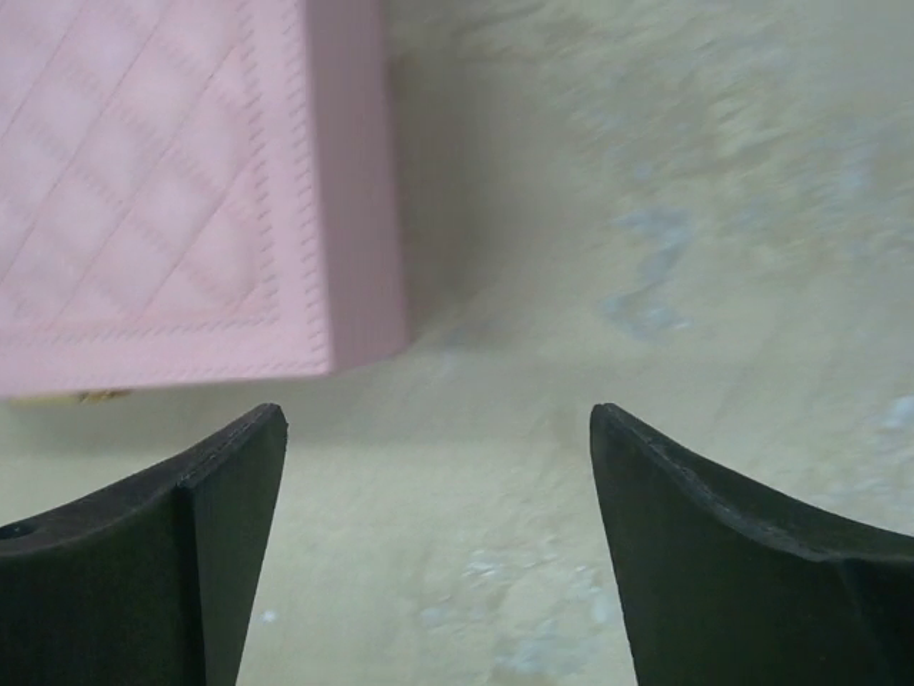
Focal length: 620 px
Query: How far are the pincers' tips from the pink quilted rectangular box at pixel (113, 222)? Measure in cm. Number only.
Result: 11.7
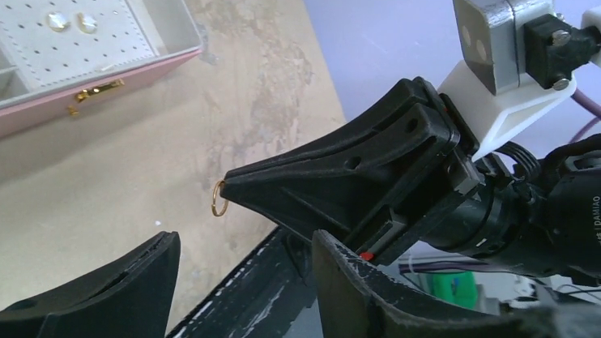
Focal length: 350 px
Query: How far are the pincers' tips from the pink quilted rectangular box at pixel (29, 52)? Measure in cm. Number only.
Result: 18.2
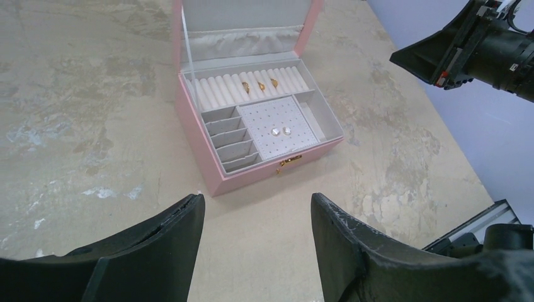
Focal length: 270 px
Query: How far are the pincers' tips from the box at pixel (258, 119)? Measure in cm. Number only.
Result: 27.4
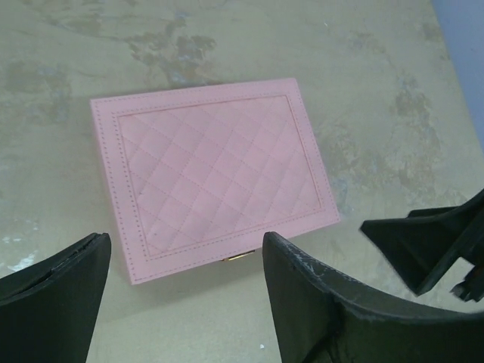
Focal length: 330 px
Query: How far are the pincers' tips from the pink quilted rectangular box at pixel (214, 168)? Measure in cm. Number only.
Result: 17.3
